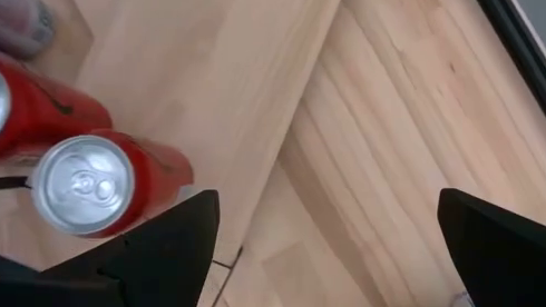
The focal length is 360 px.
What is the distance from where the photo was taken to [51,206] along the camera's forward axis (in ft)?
0.69

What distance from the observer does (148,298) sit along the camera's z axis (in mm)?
70

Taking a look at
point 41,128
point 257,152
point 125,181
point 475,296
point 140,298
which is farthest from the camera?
point 257,152

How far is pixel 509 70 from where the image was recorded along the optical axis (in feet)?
1.21

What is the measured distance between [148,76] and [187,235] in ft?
0.93

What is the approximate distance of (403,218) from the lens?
36.5 centimetres

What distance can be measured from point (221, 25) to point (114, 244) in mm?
300

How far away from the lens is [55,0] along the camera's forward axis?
0.39 metres

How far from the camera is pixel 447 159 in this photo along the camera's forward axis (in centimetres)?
36.7

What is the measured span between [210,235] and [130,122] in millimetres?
265

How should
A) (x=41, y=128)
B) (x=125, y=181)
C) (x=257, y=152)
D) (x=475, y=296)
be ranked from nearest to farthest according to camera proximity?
(x=475, y=296), (x=125, y=181), (x=41, y=128), (x=257, y=152)

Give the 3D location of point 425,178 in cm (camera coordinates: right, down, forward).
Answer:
(15.8, 2.6, 36.6)

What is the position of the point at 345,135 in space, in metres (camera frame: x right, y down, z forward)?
(0.076, -0.019, 0.372)

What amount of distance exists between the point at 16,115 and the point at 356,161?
28.0 cm

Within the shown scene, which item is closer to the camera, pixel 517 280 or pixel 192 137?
pixel 517 280

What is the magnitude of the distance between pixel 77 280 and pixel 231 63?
0.30m

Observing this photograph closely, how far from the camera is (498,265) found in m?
0.08

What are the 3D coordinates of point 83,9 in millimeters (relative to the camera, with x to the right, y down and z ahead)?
(-199, -152, 390)

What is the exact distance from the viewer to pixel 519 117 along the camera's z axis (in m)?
0.37

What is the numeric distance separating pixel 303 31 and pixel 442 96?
16.5 cm

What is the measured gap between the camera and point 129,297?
64 mm

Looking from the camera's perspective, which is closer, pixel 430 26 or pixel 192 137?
pixel 192 137
